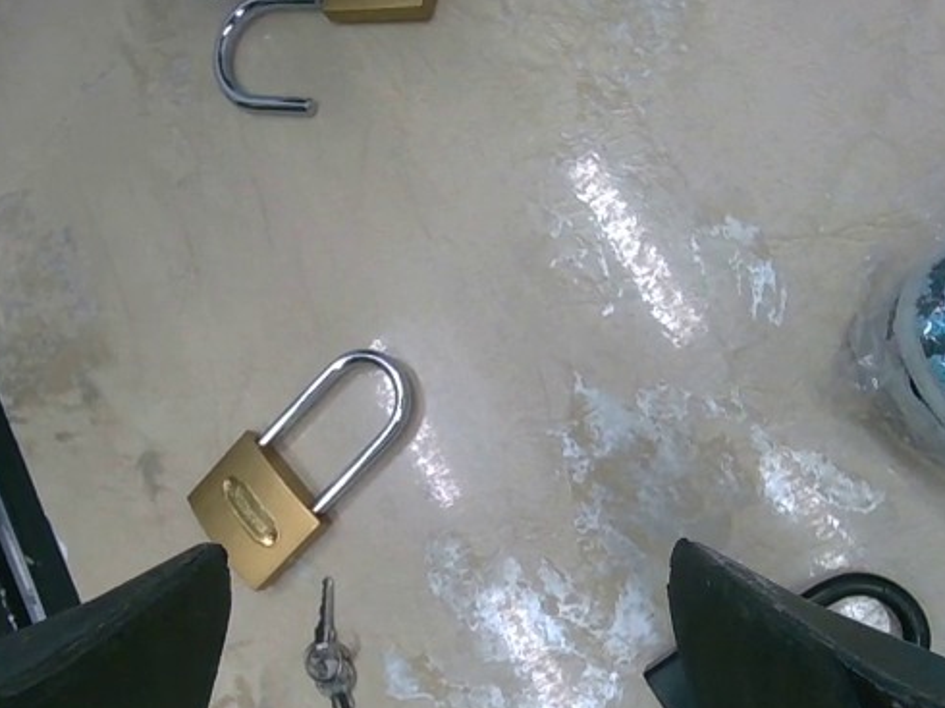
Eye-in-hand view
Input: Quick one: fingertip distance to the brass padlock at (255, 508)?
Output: 20.1 centimetres
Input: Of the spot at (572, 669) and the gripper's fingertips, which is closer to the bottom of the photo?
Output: The spot at (572, 669)
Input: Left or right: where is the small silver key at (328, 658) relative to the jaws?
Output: Left
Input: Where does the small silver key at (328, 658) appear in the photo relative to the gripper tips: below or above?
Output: Below
